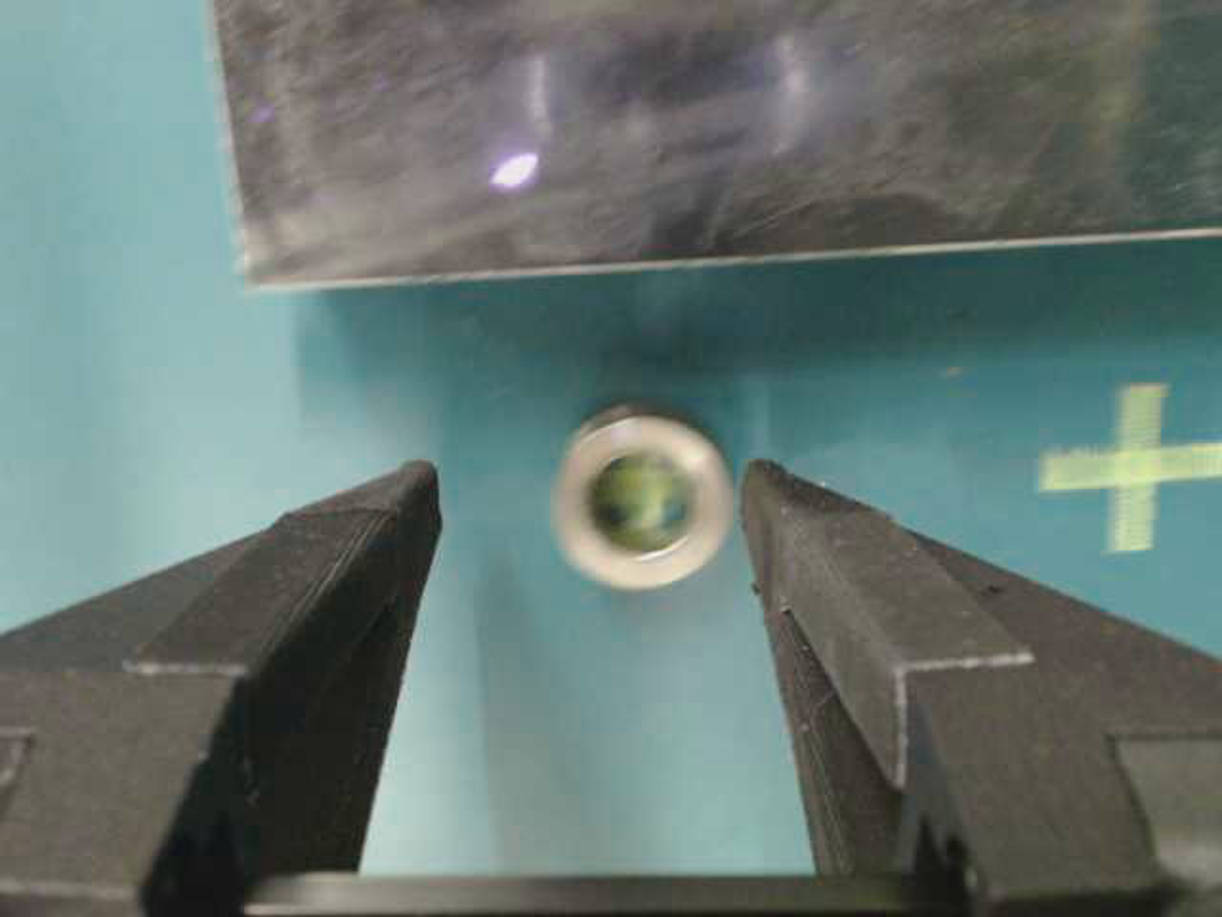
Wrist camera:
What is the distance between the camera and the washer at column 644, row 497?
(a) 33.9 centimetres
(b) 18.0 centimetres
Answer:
b
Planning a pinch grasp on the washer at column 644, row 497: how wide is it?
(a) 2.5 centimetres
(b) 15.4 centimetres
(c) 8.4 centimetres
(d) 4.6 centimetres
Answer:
a
